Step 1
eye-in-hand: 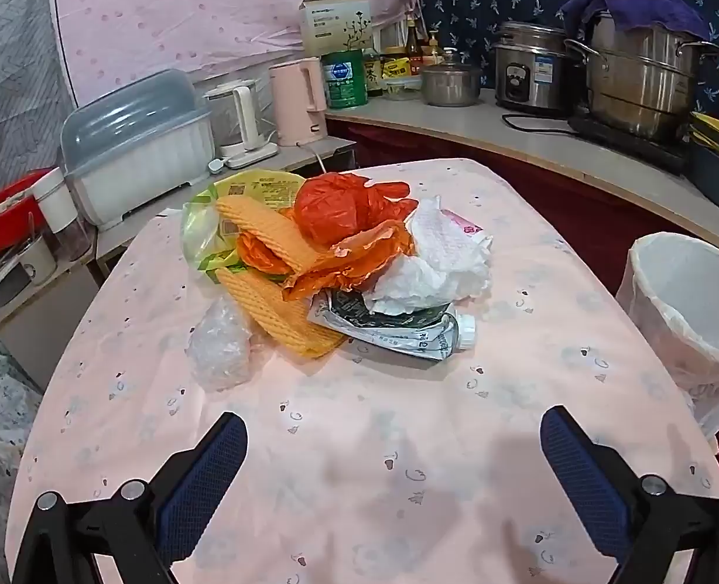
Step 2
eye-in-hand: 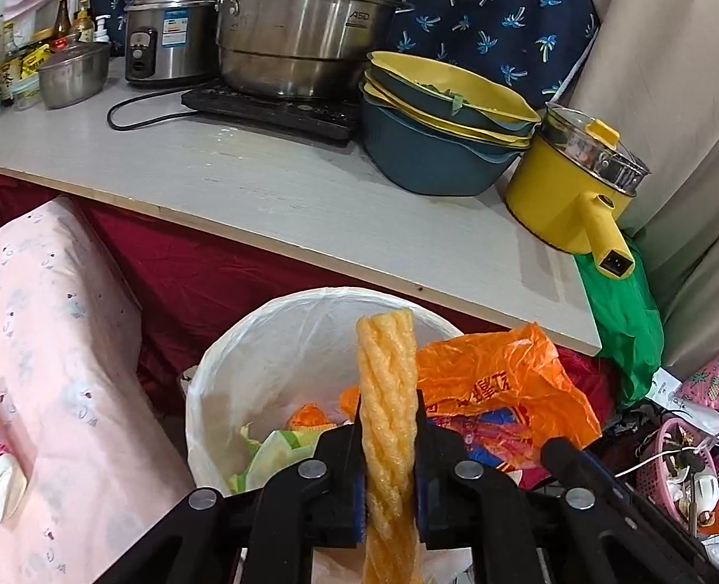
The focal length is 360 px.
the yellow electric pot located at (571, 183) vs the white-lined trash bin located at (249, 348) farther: The yellow electric pot.
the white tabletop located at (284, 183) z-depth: 394 millimeters.
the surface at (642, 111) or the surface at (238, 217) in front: The surface at (238, 217).
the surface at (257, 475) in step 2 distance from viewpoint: 228 millimeters.
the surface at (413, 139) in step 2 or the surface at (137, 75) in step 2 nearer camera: The surface at (413, 139) in step 2.
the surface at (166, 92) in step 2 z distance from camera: 553 millimeters.
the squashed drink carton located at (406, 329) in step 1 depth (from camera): 265 millimeters.
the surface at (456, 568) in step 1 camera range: 159 millimeters.
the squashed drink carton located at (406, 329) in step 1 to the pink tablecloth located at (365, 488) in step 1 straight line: 119 millimeters.
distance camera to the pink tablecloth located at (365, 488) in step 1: 211 millimeters.
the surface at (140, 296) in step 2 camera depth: 625 millimeters.
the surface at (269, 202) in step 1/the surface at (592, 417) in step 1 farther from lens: The surface at (269, 202) in step 1.
